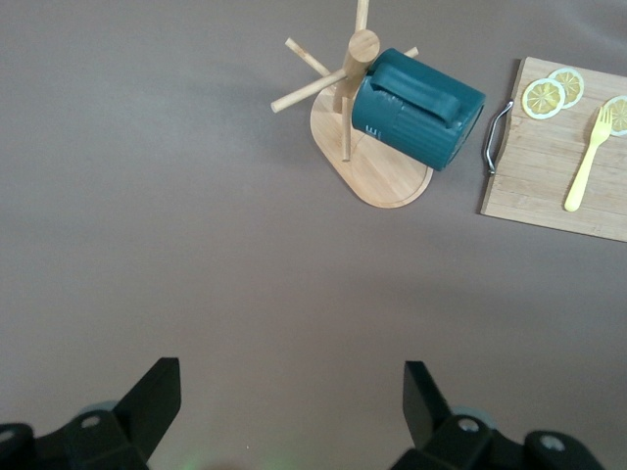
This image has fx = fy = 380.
**Could you tell me how far apart the spot at pixel <305, 264> and the spot at pixel <515, 54> really are?**
roughly 45.7 cm

**How far off is the spot at pixel <217, 365> from whoever took this picture?**
About 65.9 cm.

**Which is farther out, the spot at pixel <515, 54> or the spot at pixel <439, 347>?**
That would be the spot at pixel <439, 347>.

**How far would I have to move to get from the spot at pixel <429, 85> to the spot at pixel <217, 365> in a straight line?**
56.0 cm

